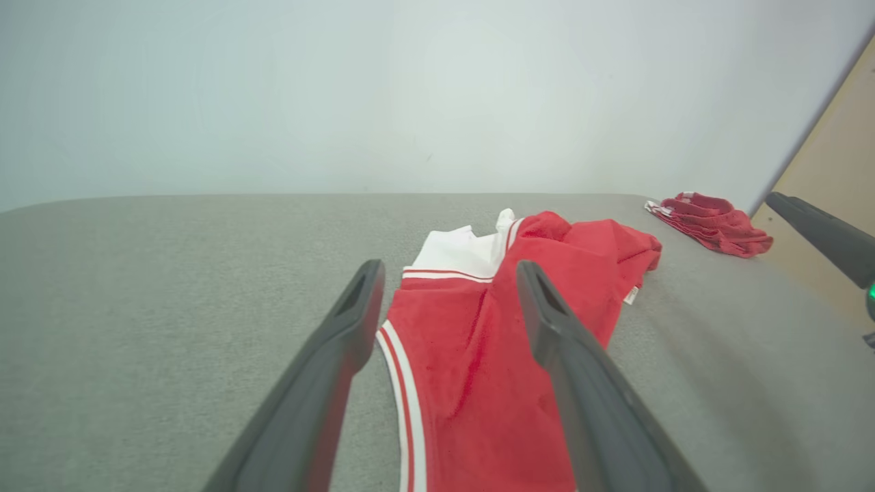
What is the maximum extent of the garment at column 703, row 216? I need it in cm. Digits only.
16.6
What's the depth to the garment at column 703, row 216? I need it in cm. Digits only.
52.1
